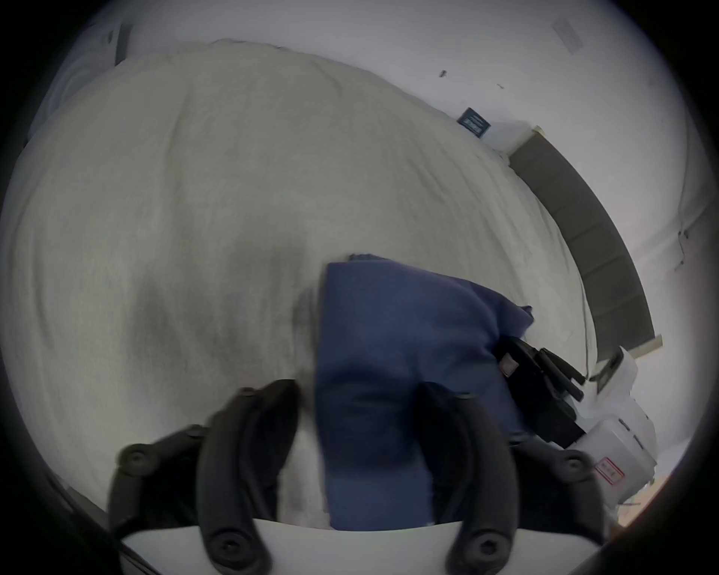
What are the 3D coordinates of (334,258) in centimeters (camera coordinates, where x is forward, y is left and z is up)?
(14.1, 1.7, 2.0)

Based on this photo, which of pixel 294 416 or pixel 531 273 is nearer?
pixel 294 416

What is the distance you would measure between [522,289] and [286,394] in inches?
14.00

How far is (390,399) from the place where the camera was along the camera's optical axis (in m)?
0.109

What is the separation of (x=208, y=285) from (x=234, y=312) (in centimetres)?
2.2

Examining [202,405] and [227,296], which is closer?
[202,405]

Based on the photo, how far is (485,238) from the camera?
0.270 meters

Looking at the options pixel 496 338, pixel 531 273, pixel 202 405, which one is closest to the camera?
pixel 202 405

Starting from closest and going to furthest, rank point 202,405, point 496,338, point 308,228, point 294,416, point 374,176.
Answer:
1. point 202,405
2. point 294,416
3. point 308,228
4. point 496,338
5. point 374,176

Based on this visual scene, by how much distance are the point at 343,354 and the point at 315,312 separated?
0.100 feet

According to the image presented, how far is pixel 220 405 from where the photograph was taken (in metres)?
0.078

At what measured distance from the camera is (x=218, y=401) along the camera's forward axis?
0.258ft

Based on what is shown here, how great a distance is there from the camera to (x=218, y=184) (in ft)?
0.392

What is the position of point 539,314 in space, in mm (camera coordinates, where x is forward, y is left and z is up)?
(289, -319, -46)

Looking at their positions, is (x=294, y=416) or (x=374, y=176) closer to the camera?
(x=294, y=416)

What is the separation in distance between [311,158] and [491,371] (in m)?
0.246

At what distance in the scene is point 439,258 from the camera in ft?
0.648

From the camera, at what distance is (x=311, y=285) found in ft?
0.407

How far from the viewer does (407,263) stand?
0.172m

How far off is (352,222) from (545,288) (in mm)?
448

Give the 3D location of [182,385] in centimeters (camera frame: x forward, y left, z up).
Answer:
(7.2, 8.5, -4.6)

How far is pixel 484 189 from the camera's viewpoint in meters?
0.365

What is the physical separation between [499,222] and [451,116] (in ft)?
2.905
